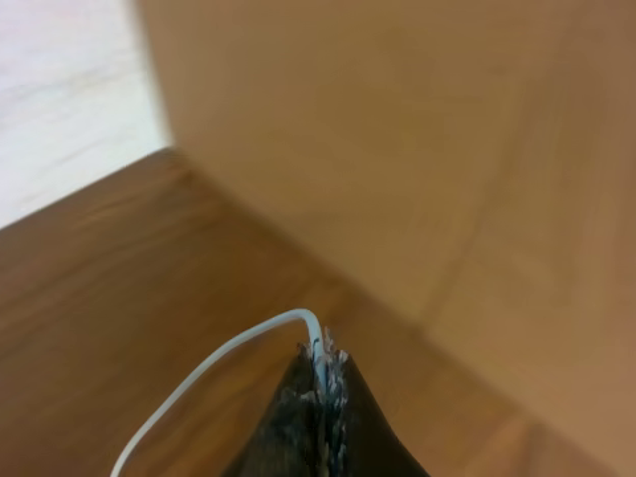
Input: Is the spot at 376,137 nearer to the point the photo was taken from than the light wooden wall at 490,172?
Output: No
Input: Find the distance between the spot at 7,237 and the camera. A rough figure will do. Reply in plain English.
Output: Along the camera's viewing axis, the spot at 7,237 is 46 centimeters out.
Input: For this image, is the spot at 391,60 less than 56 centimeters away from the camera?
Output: Yes
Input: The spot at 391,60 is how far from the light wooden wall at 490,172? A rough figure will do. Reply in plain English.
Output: Measured point to point, the light wooden wall at 490,172 and the spot at 391,60 are 10 centimeters apart.
